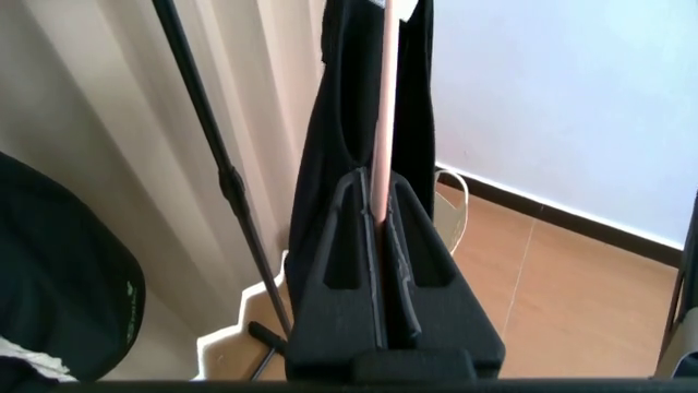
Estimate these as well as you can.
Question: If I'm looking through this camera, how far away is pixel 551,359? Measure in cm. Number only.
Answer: 114.0

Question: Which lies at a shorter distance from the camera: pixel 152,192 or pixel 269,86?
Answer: pixel 152,192

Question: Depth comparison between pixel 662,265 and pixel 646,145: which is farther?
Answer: pixel 662,265

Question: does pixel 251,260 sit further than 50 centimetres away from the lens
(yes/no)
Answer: Yes.

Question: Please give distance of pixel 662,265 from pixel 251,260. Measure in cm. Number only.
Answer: 151.3

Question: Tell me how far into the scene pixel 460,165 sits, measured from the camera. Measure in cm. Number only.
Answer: 160.0

